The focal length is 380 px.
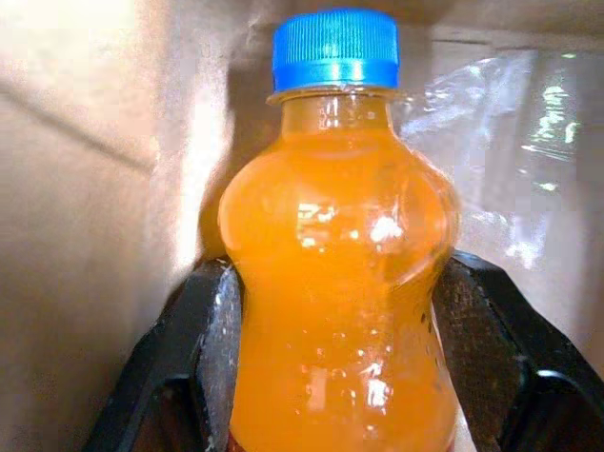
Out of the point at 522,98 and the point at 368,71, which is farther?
the point at 522,98

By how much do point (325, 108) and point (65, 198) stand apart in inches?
2.12

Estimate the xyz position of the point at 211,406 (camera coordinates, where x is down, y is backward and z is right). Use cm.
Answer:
(3.3, -6.7, -1.6)

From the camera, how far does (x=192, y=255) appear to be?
0.10m

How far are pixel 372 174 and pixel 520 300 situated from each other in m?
0.04

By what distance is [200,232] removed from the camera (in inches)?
3.85

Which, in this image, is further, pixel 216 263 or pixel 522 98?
pixel 522 98

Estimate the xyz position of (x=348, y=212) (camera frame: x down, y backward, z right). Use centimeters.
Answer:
(-0.3, -7.6, 0.9)

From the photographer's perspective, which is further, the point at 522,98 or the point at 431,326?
the point at 522,98

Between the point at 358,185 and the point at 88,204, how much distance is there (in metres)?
0.05

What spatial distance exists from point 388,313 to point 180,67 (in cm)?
7.6

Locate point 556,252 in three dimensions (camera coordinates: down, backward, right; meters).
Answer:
(0.009, -0.125, 0.084)

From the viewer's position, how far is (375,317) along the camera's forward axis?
83 mm

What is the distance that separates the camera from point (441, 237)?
0.268 ft

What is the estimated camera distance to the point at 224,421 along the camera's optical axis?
7.6 cm

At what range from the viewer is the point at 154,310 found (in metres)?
0.09

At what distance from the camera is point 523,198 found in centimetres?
12.3

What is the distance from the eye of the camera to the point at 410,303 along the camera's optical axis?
0.08 metres

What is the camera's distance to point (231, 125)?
0.10 metres

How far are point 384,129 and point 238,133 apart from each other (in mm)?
42

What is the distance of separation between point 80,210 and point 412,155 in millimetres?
71
